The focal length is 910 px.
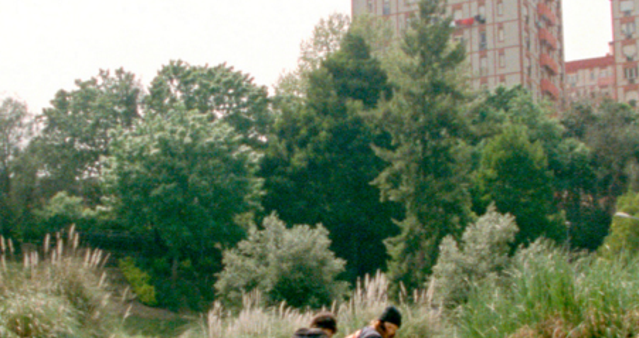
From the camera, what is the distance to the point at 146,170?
3967 centimetres

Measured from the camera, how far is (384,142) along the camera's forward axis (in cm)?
4420

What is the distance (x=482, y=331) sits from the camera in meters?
13.5

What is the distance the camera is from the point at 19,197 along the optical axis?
43753 millimetres

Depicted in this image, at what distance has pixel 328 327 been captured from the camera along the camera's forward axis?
7.58 metres

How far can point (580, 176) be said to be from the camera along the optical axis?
54730 millimetres

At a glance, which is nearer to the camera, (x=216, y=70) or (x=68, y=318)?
(x=68, y=318)

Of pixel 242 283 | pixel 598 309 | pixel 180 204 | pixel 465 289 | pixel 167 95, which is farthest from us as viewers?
pixel 167 95

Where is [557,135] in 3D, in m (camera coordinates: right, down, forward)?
(14.27, -2.02, 55.23)

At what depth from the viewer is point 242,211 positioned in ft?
132

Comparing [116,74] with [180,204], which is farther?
[116,74]

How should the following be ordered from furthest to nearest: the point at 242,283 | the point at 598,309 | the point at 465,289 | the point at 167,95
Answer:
the point at 167,95 → the point at 242,283 → the point at 465,289 → the point at 598,309

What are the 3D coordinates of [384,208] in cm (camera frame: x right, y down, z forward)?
(315, 193, 4416)

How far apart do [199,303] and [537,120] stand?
82.5 ft

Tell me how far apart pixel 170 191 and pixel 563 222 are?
20859 mm

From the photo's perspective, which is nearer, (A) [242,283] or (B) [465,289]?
(B) [465,289]

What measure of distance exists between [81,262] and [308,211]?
25723 millimetres

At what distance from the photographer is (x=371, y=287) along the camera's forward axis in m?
19.0

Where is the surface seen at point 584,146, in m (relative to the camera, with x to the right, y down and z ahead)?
(15.71, -1.32, 54.64)

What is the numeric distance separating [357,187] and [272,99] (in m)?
9.00

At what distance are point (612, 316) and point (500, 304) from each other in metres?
1.75

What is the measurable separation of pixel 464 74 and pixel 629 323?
32.5 metres

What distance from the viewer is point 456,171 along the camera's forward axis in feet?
130
